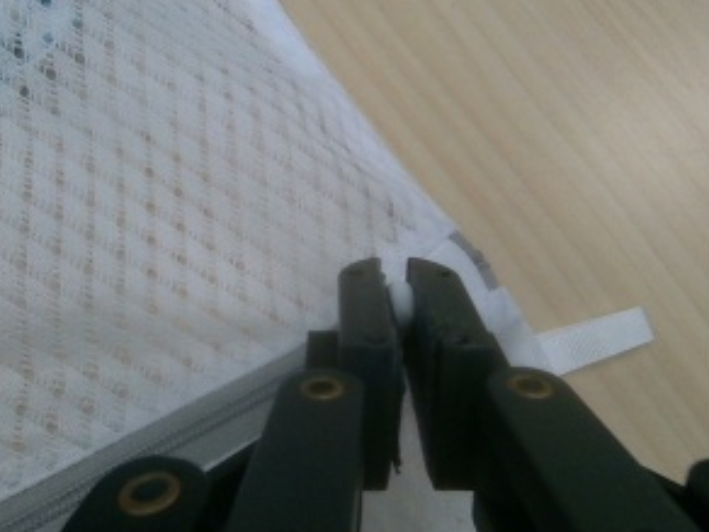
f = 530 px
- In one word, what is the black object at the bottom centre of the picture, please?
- Gripper
- What is the depth value of the white tag at (596, 338)?
- Looks like 14.2 centimeters.
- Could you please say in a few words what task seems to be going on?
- Working the zipper of a bag
- Does the camera see the zipper at (195, 433) from a shorter distance than the spot at pixel (86, 156)? (Y/N)
- Y
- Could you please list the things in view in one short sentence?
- A white mesh bag with a grey zipper and a white fabric tab lies on a wooden surface, with a black gripper in front.
